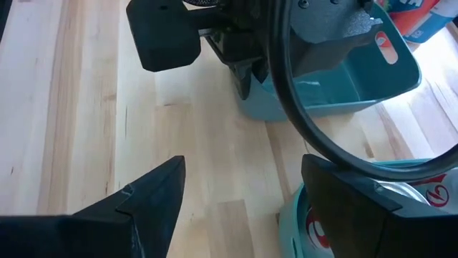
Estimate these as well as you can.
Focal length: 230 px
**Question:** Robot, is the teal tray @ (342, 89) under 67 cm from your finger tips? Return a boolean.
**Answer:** true

